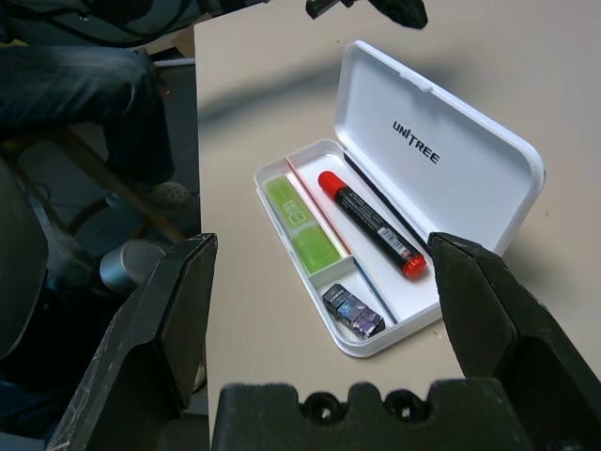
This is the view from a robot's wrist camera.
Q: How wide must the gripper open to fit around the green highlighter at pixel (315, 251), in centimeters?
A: About 2.6 cm.
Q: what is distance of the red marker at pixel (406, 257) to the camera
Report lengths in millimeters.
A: 248 mm from the camera.
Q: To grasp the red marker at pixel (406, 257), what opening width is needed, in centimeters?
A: The red marker at pixel (406, 257): about 1.7 cm.
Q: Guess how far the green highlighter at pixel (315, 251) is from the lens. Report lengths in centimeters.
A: The green highlighter at pixel (315, 251) sits about 28.2 cm away.
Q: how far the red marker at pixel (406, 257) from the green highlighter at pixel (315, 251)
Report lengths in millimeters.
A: Estimated: 68 mm.
